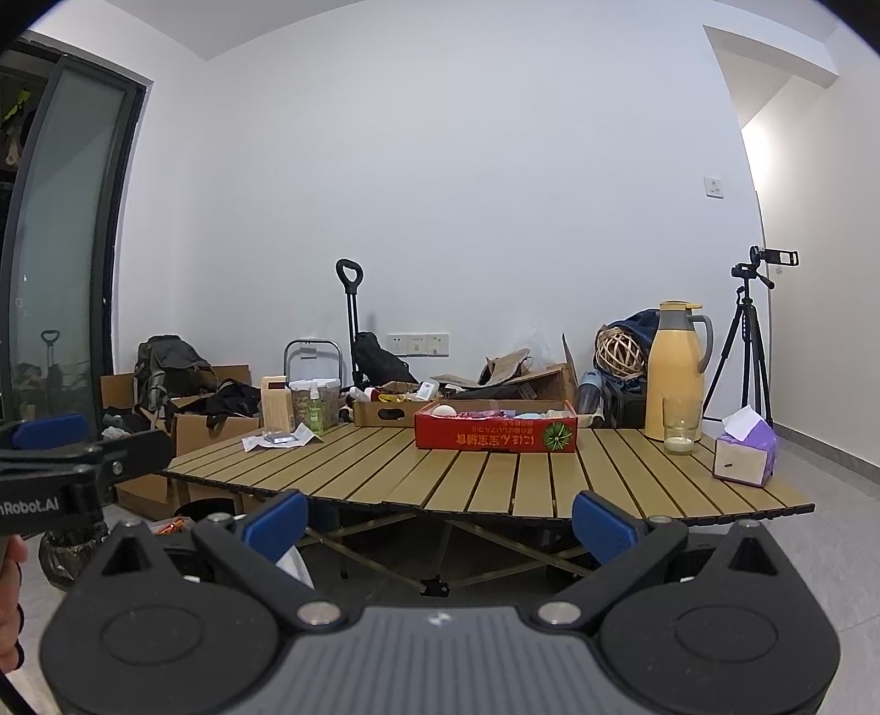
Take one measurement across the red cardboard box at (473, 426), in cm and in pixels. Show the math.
Physical size ≈ 32.0 cm
Endpoints: (414, 426), (577, 426)
Size in pixels = 577 - 414 = 163 px
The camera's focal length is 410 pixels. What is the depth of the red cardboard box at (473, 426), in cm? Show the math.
Depth = focal length · physical size / size in pixels = 410 · 32.0 / 163 = 80.5 cm
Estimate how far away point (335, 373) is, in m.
1.714
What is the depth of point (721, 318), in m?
1.341
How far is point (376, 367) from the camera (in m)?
1.428
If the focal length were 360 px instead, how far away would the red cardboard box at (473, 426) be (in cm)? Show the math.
Depth = focal length · physical size / size in pixels = 360 · 32.0 / 163 = 70.7 cm
